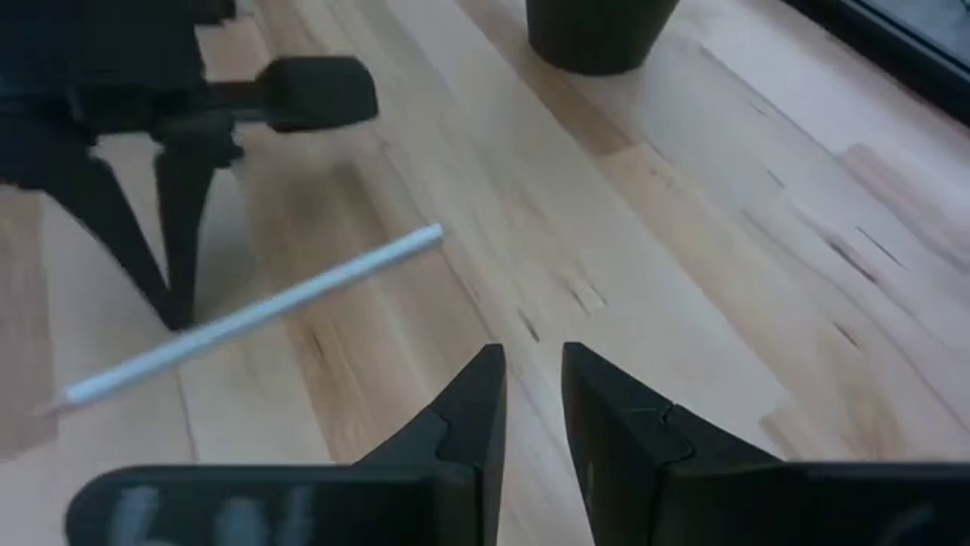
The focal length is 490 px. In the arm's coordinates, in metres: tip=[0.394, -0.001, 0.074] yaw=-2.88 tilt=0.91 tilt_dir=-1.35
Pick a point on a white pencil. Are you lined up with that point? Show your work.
White pencil: pixel (88, 392)
Where the gripper would land if lowered straight down: (501, 451)
Gap right in the picture ≈ -0.162 m
Gap up in the picture ≈ 0.021 m
Picture right, in the arm's axes = (cos(yaw), sin(yaw)) = (cos(-2.88), sin(-2.88)) = (-0.966, -0.259)
Picture up, in the arm's axes = (-sin(yaw), cos(yaw)) = (0.259, -0.966)
Move = gap right × picture right + gap up × picture up = -0.162 × (-0.966, -0.259) + 0.021 × (0.259, -0.966) = (0.162, 0.022) m
Target = tip + move = (0.394, -0.001) + (0.162, 0.022) = (0.556, 0.021) m
Distance to move = √(0.162² + 0.022²) = 0.163 m
Lined up (within 0.02 m)? 0.163 ≥ 0.02, so no
